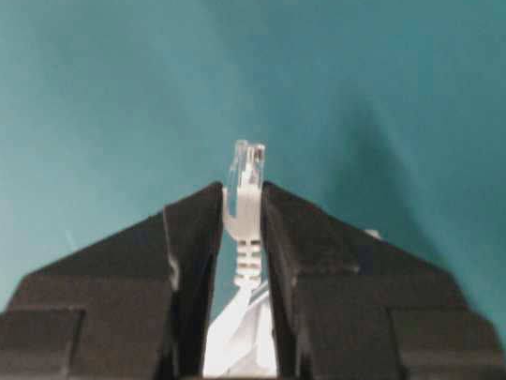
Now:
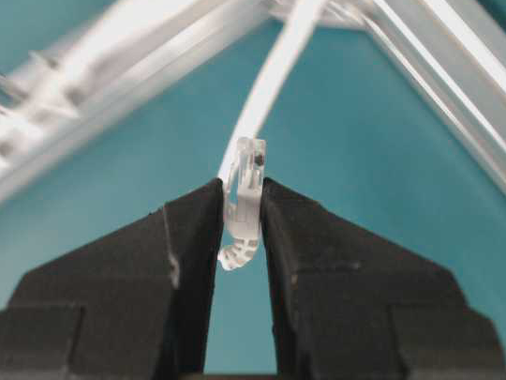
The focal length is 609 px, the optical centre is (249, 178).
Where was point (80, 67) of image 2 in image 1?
out of view
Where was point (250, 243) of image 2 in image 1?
moved
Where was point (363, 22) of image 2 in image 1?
out of view
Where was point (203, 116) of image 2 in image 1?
out of view
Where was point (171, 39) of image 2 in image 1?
out of view
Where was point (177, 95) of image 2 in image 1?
out of view
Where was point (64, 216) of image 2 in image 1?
out of view
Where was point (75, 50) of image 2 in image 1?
out of view
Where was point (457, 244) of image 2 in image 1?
out of view
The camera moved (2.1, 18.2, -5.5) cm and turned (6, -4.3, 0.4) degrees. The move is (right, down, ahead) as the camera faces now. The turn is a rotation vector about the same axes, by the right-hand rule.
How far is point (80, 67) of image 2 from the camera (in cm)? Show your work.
Same point in image 1: out of view, so can't triangulate
Depth ~ 23.9 cm
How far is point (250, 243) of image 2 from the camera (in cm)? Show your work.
Same point in image 1: it moved, so can't triangulate
Depth ~ 15.3 cm
